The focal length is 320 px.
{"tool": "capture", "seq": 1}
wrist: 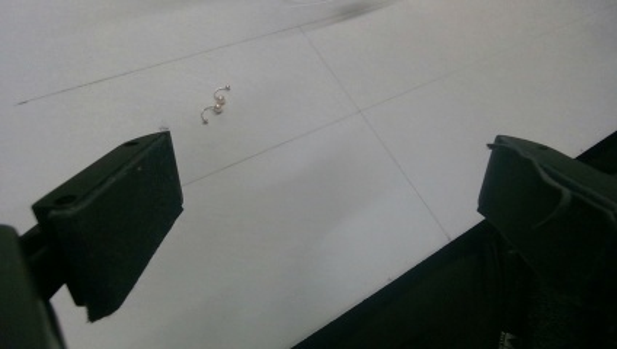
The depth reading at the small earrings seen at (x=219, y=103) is 8.3in.
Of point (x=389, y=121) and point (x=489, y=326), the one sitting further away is point (x=389, y=121).
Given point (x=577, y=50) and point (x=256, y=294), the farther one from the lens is point (x=577, y=50).
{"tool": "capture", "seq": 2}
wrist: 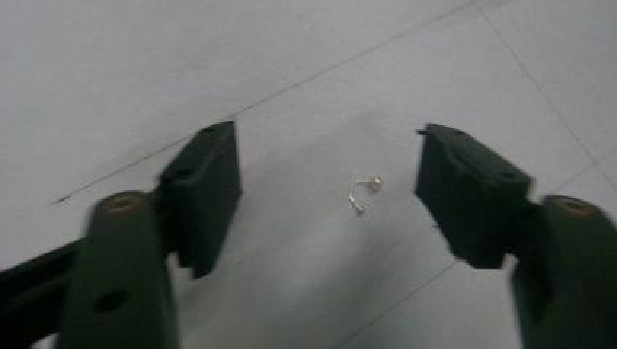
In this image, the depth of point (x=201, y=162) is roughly 3.2in.
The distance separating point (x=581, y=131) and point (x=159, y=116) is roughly 7.1in.
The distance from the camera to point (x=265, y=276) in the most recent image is 4.4in.
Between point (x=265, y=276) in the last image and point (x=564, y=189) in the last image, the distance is 5.1in.
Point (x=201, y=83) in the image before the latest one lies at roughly 8.6in from the camera.
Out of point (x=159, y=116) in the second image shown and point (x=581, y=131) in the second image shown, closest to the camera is point (x=159, y=116) in the second image shown.
